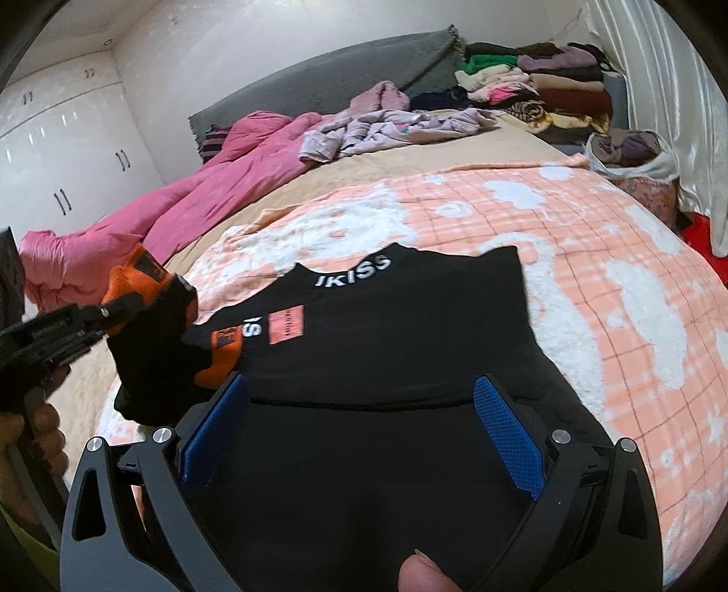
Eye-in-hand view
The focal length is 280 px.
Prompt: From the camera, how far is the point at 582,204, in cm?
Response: about 33.9 cm

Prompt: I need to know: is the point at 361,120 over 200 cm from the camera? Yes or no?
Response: no

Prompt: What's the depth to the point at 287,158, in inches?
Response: about 35.1 in

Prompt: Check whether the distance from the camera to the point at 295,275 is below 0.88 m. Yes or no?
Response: yes

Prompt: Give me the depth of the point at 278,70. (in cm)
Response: about 153.8 cm

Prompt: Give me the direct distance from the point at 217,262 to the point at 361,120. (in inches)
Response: about 30.9 in

